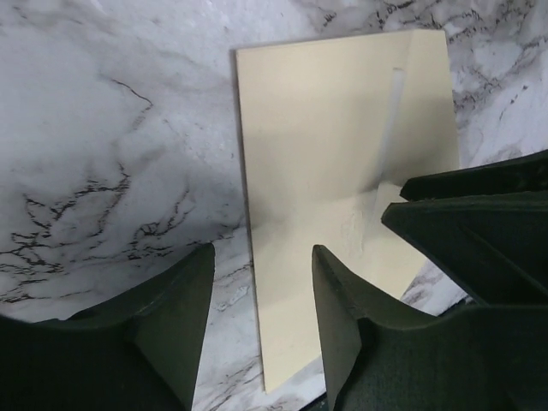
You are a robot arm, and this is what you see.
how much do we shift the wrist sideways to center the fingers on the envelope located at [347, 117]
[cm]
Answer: 4 to the right
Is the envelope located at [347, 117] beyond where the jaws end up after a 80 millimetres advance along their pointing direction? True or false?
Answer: false
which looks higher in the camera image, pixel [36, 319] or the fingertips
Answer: the fingertips
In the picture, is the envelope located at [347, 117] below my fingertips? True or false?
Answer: false
